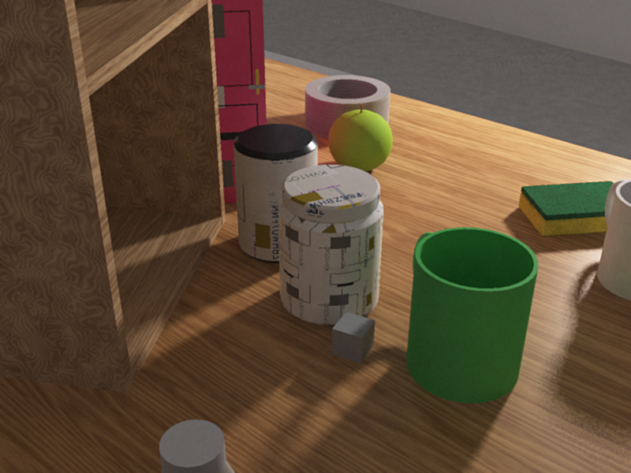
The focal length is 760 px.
Am I right that the spot at (509, 313) is closer to the camera than the mug located at (617, 241), or not? (Y/N)
Y.
Would the spot at (489, 421) be farther from the viewpoint than the spot at (177, 202)? (Y/N)
N.
Say whether the spot at (373, 185) is located less than 20 cm from the camera that shot this. (Y/N)
N.
Let me know the depth of the jar located at (330, 243). Give it in centimetres. Number only.
57
